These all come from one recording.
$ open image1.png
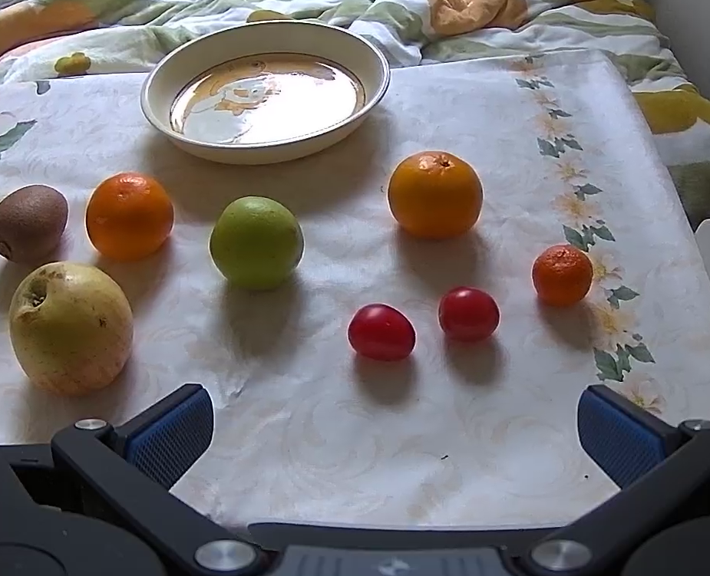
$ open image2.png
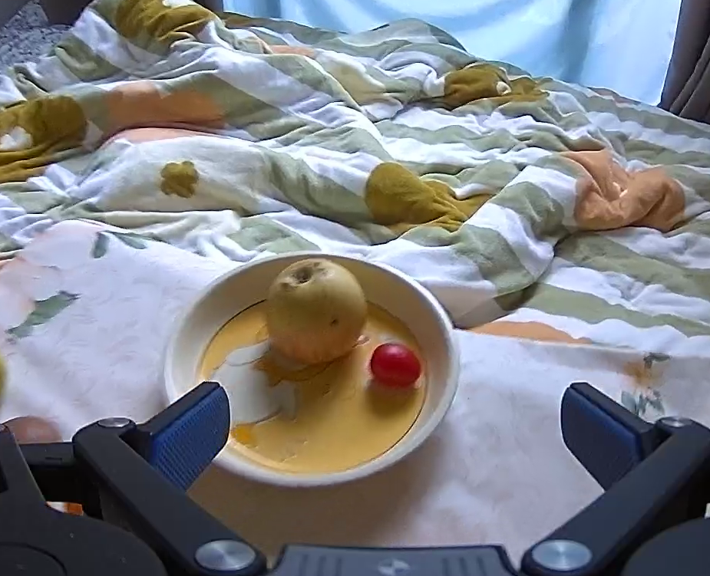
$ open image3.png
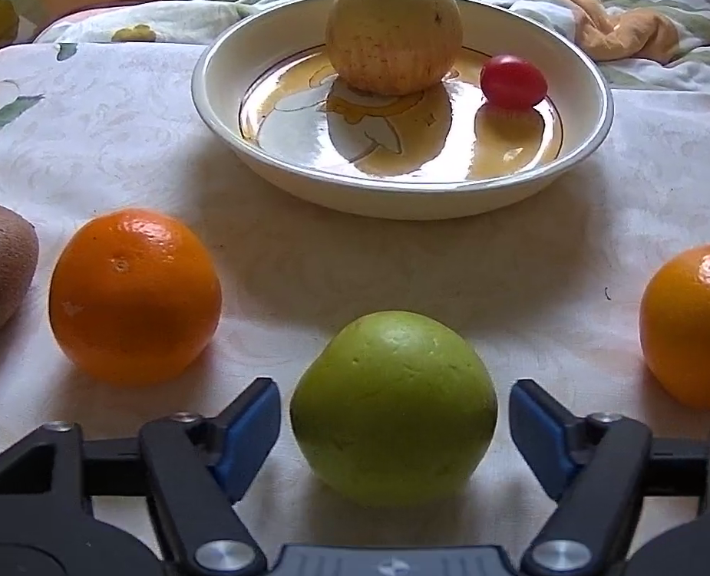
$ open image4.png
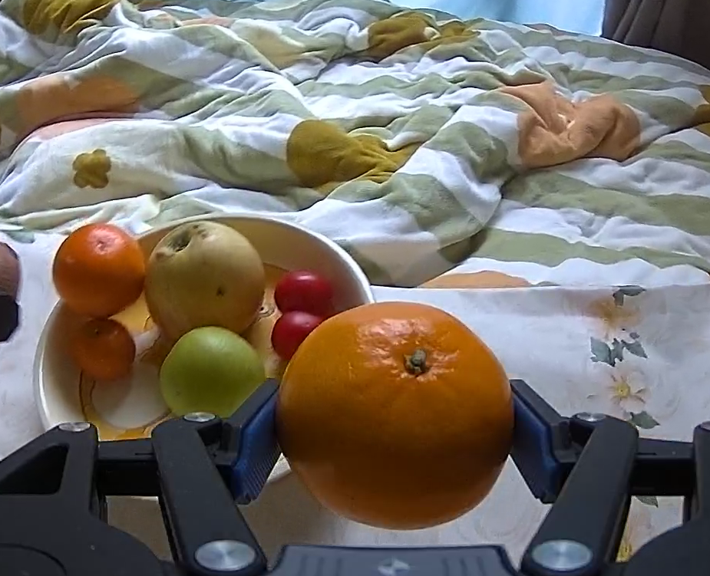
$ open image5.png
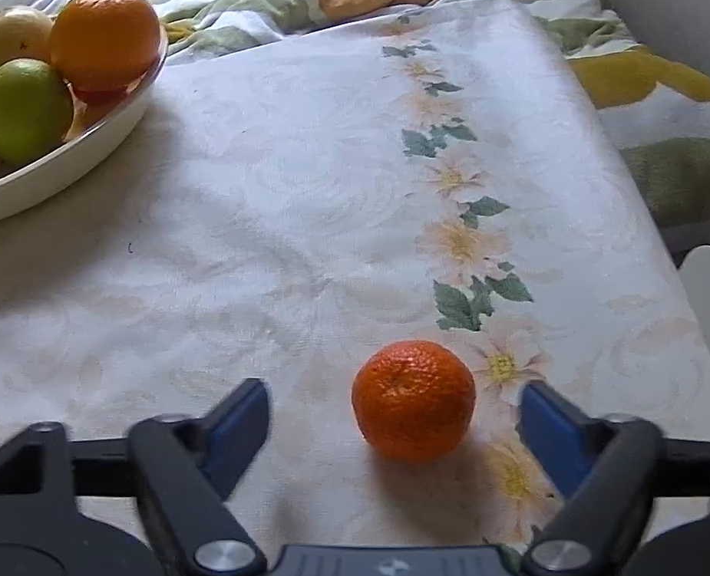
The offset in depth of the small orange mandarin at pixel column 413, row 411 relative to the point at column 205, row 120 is -134 mm.
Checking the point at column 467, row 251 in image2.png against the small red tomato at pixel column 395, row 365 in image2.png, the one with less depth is the small red tomato at pixel column 395, row 365 in image2.png.
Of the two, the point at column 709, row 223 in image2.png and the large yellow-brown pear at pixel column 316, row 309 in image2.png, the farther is the point at column 709, row 223 in image2.png.
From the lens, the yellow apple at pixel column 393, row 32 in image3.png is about 248 mm away.
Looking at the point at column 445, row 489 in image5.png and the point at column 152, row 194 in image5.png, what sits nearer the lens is the point at column 445, row 489 in image5.png.
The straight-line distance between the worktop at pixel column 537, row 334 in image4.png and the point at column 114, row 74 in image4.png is 831 mm.
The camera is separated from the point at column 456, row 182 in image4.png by 657 mm.
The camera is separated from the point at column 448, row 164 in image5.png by 256 mm.
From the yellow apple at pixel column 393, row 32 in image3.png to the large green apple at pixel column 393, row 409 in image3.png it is 196 mm.
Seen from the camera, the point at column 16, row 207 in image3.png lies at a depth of 238 mm.
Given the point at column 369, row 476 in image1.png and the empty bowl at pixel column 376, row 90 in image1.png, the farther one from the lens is the empty bowl at pixel column 376, row 90 in image1.png.
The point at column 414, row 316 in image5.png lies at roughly 203 mm from the camera.
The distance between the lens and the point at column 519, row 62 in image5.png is 304 mm.
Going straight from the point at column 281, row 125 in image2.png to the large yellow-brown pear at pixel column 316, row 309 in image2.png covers 683 mm.
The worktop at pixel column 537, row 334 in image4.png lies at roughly 335 mm from the camera.
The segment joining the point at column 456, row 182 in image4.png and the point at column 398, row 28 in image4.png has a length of 539 mm.
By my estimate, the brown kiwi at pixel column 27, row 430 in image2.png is 322 mm from the camera.
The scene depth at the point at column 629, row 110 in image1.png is 438 mm.
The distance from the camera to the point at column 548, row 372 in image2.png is 408 mm.
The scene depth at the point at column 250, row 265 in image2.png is 437 mm.
